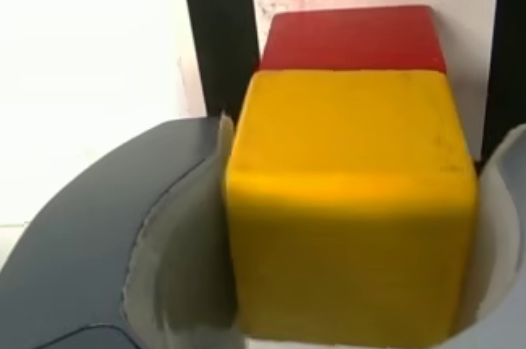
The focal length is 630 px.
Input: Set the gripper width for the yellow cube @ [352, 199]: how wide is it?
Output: 0.039 m
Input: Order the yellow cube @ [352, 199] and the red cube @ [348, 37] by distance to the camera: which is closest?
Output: the yellow cube
